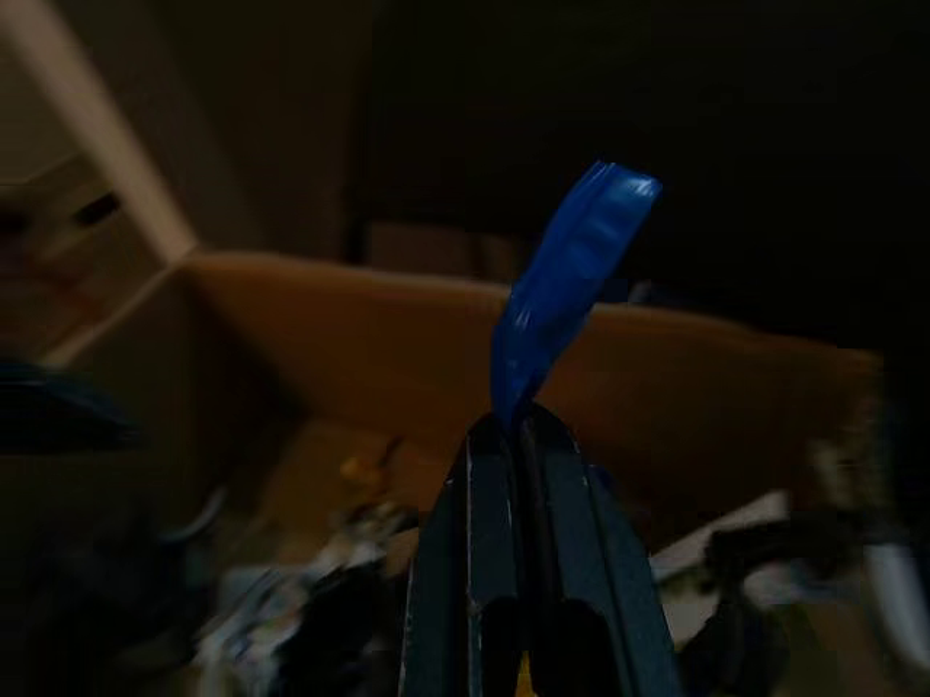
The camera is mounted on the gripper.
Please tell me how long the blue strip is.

Approx. 4.6 centimetres

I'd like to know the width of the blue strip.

Approx. 1.3 centimetres

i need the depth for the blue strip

Approx. 9.8 centimetres

